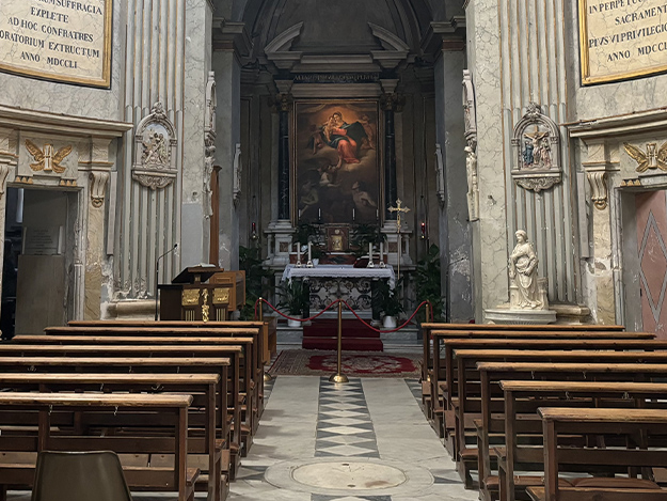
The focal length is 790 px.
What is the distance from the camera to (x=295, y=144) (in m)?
20.6

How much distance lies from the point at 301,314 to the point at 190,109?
657 cm

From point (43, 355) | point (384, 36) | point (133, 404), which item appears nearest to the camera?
point (133, 404)

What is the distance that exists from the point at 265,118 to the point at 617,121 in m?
11.6

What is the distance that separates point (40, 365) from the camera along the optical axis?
214 inches

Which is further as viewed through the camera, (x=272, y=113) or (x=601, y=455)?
(x=272, y=113)

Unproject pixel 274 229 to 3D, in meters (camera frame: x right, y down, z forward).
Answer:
(-1.51, -0.56, 20.15)

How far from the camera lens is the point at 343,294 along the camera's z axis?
18182 millimetres

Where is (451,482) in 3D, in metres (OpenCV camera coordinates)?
(0.86, 1.67, 5.98)

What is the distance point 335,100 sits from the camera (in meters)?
20.6

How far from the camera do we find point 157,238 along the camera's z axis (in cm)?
1181

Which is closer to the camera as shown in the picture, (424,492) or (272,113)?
(424,492)

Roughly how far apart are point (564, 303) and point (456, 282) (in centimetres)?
422

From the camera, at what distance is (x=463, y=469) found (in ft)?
19.6

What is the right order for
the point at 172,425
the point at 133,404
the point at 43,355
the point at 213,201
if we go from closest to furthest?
the point at 133,404
the point at 172,425
the point at 43,355
the point at 213,201

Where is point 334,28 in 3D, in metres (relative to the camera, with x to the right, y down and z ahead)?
(0.03, -6.04, 21.07)

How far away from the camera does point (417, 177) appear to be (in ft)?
66.8

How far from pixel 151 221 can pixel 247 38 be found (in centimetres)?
785

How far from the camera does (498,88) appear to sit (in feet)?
40.4

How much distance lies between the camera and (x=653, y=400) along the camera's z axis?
4648mm

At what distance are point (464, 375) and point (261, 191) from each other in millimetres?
14933

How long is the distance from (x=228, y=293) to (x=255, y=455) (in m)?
4.18
